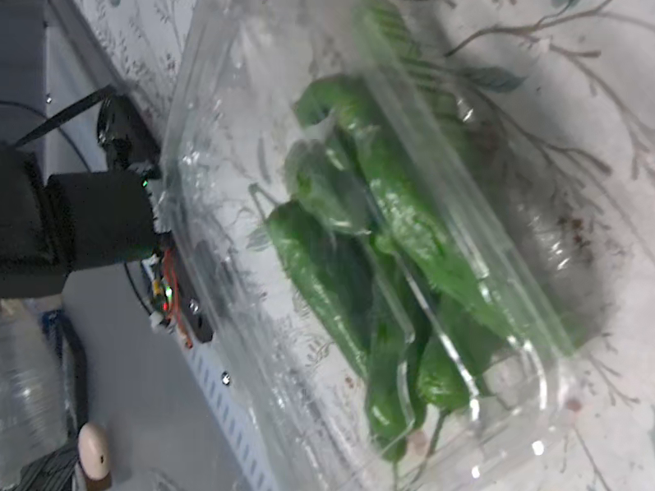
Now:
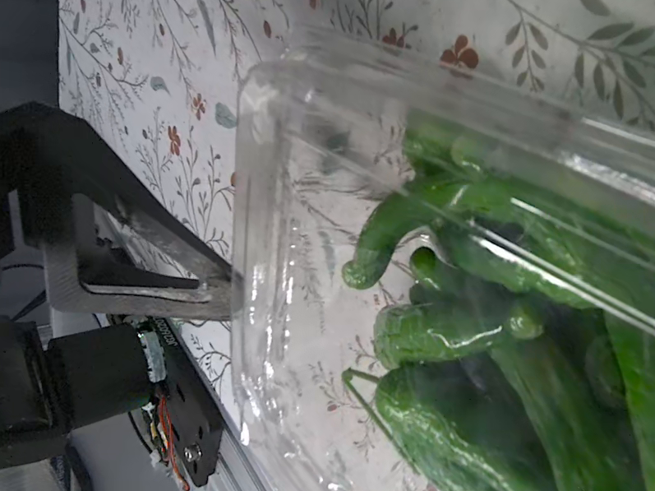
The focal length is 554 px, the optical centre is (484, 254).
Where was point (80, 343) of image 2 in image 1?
[83, 183]
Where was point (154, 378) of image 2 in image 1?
[159, 229]
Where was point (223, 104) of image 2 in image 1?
out of view
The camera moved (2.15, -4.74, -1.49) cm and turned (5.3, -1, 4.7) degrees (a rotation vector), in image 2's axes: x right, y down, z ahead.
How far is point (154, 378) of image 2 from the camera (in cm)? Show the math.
Same point in image 1: (159, 229)
Lens distortion: small, but non-square pixels can throw off triangulation
Depth by eye: about 40.7 cm
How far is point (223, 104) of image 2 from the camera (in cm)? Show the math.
Same point in image 1: out of view, so can't triangulate
Depth by eye: about 30.9 cm
